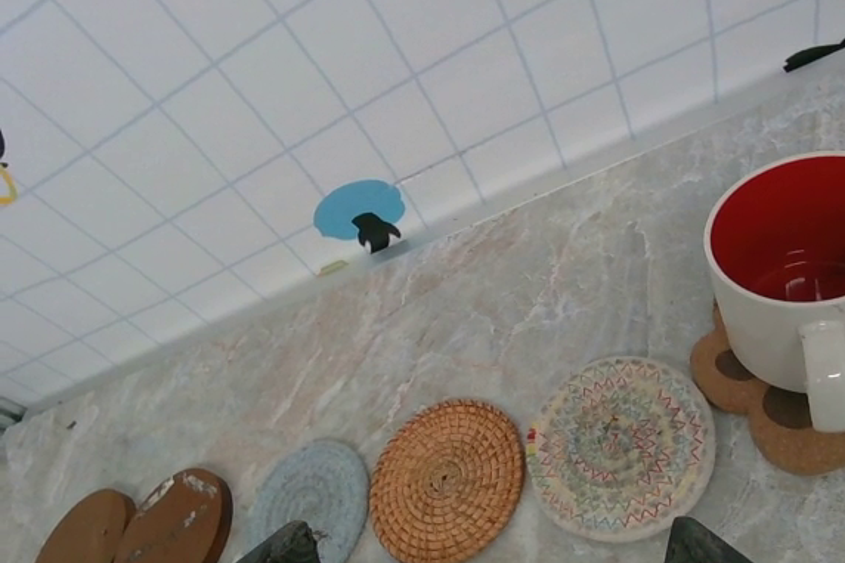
In standard image coordinates, is the x value of the small brown coaster @ (179,531) greater than half the image width? no
Would a gripper starting at the left edge of the image have less or more risk of hitting the small brown coaster @ (179,531) than one at the right edge? more
